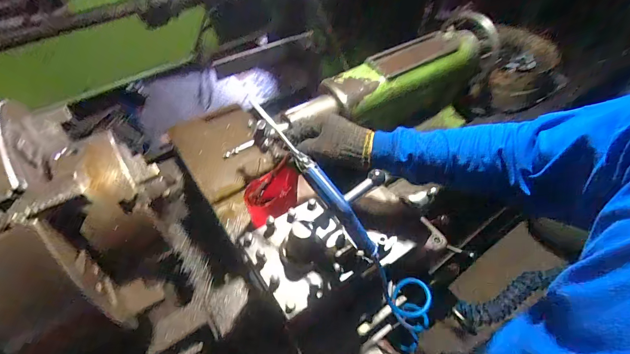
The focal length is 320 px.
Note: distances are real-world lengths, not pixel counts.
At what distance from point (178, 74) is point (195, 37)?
0.320m

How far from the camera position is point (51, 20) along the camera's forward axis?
1.284 meters

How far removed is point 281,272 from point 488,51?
90.6 centimetres

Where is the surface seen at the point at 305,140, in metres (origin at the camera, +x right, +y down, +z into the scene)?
(-0.015, -0.061, 0.540)

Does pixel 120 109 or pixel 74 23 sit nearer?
pixel 74 23

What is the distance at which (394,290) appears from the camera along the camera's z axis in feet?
1.977

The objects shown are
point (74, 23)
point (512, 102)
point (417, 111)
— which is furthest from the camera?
point (74, 23)

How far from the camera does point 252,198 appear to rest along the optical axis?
60.0cm

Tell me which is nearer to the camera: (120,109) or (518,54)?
(518,54)

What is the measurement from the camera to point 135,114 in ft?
5.747

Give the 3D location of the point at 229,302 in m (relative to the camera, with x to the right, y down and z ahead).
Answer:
(-0.167, 0.245, 0.627)

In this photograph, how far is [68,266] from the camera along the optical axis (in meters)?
0.382

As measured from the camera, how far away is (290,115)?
0.695m

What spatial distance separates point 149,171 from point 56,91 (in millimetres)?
1503

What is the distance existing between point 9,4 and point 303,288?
1.547 metres

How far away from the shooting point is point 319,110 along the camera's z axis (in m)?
0.709

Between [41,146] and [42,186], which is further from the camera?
[41,146]

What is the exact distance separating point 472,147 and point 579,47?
0.975 metres

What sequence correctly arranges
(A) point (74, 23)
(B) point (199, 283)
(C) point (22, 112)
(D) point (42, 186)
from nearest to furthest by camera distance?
(D) point (42, 186) → (C) point (22, 112) → (B) point (199, 283) → (A) point (74, 23)

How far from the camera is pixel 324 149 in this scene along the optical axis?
0.520 metres

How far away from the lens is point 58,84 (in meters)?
1.608

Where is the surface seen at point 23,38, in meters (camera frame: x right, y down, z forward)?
(-1.202, -0.571, 1.330)
